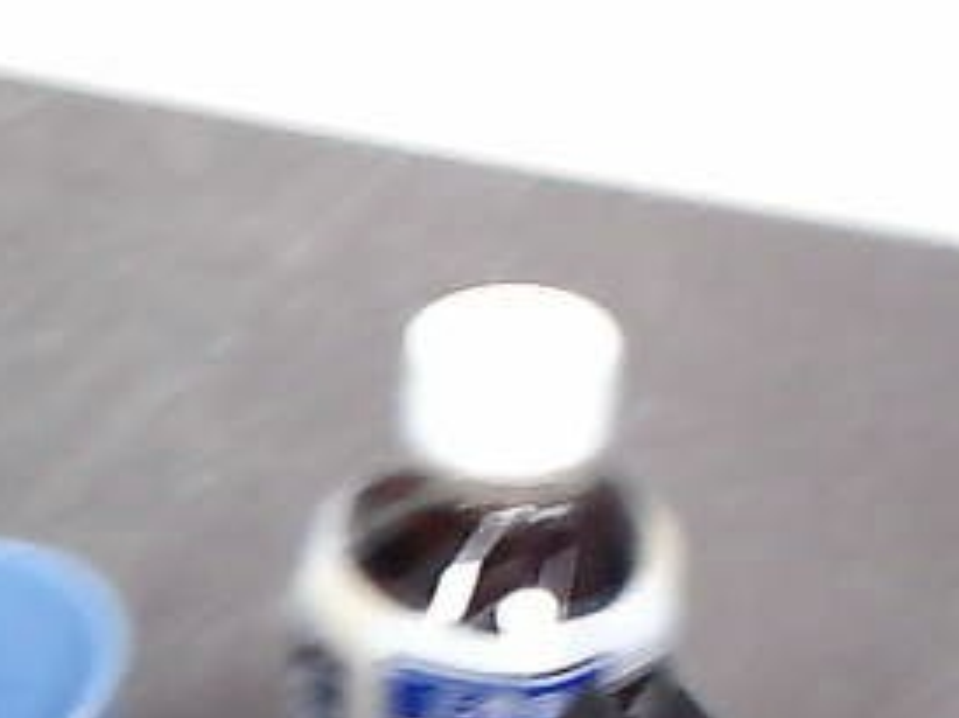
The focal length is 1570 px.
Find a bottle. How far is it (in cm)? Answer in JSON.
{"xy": [491, 583], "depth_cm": 23.3}
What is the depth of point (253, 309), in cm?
63.7
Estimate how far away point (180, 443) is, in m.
0.555
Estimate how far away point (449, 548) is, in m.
0.235
